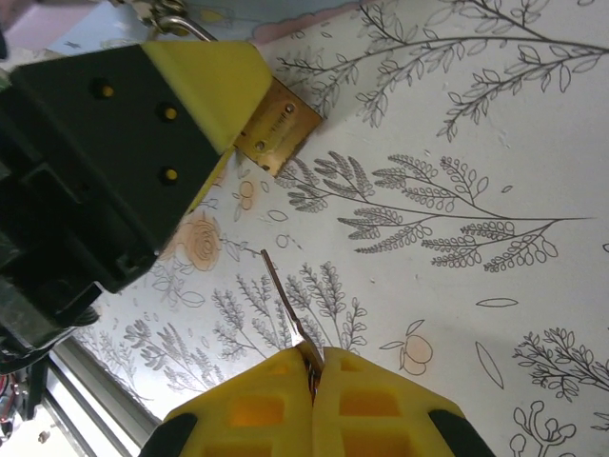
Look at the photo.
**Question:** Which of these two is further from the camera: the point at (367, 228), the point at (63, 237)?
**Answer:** That would be the point at (367, 228).

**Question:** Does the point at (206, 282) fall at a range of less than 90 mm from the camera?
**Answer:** no

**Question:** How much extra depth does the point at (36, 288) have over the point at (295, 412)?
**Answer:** It's 33 mm farther away.

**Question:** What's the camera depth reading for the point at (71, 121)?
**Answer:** Around 94 mm.

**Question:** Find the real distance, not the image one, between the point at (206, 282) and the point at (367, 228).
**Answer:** About 97 mm apart.

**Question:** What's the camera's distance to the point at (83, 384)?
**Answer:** Looks like 286 mm.

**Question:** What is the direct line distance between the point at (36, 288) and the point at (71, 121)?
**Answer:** About 45 mm, straight-line.

